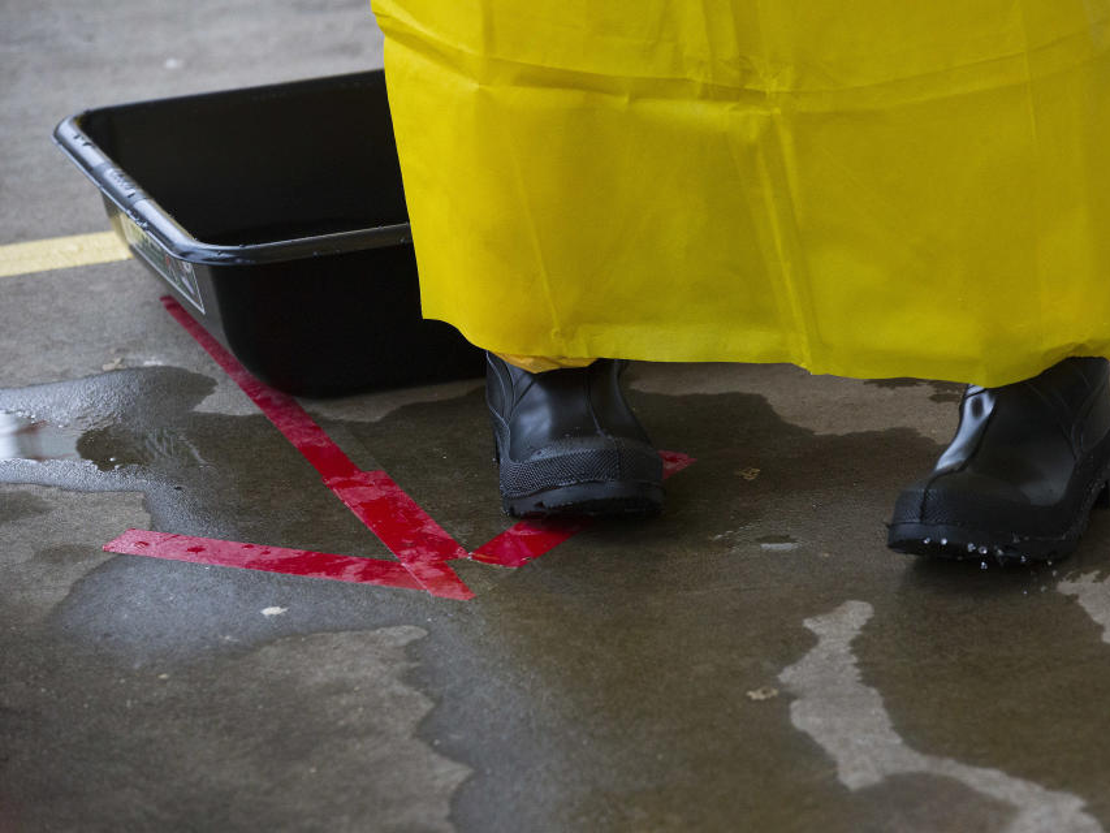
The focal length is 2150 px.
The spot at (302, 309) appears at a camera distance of 1.65 metres.
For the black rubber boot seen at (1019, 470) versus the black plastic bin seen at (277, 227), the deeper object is the black plastic bin.
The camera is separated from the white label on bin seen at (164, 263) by 1.77 metres.
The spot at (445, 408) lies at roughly 1.68 metres from the camera.
